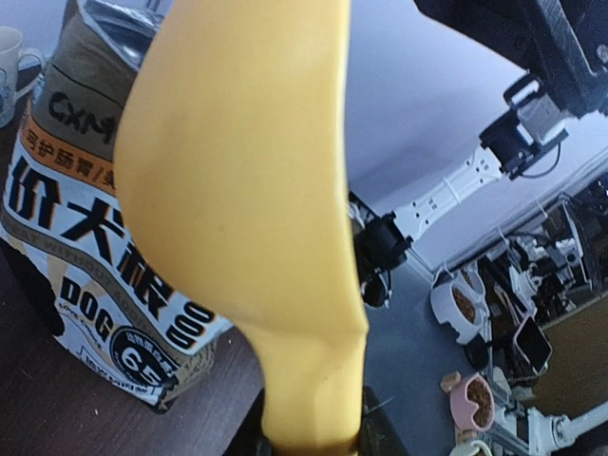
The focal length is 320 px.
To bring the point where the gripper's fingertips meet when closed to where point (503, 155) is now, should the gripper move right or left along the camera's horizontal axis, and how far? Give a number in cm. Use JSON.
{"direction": "right", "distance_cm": 29.1}

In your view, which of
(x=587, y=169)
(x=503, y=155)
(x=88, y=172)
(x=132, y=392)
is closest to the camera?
(x=88, y=172)

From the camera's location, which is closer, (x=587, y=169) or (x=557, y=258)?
(x=587, y=169)

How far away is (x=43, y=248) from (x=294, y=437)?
0.659 ft

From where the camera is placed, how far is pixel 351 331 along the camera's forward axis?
65 millimetres

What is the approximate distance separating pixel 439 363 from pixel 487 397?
13.6 cm

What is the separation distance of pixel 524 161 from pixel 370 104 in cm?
33.6

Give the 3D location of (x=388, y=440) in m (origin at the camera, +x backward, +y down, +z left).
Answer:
(-0.063, 0.047, -0.017)

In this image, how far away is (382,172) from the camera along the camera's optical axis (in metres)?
0.705

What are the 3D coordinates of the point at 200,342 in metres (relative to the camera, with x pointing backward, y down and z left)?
(-0.176, 0.062, 0.066)

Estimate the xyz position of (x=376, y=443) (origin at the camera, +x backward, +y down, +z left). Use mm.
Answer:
(-62, 47, -15)

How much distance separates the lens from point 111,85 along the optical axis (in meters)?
0.113

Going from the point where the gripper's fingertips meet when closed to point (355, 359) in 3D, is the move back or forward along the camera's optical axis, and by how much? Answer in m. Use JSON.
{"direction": "back", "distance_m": 0.026}

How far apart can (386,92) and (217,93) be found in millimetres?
624

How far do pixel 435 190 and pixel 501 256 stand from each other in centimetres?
91.5

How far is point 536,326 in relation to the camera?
0.588 meters

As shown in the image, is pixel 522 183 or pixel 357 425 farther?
pixel 522 183

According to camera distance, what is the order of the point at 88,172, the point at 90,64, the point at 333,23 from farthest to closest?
the point at 88,172
the point at 90,64
the point at 333,23

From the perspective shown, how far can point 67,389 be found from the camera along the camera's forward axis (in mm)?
243

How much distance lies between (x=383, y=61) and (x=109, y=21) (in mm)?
539

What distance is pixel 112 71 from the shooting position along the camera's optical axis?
108 mm

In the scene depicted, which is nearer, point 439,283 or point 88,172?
point 88,172

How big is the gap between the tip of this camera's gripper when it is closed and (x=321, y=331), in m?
0.044

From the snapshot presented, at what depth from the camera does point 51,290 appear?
0.183 metres

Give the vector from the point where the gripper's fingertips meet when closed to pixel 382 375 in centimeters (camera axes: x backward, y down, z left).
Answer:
(-41.7, 18.6, -11.9)

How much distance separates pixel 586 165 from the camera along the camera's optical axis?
0.495 meters

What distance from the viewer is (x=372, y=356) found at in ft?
1.709
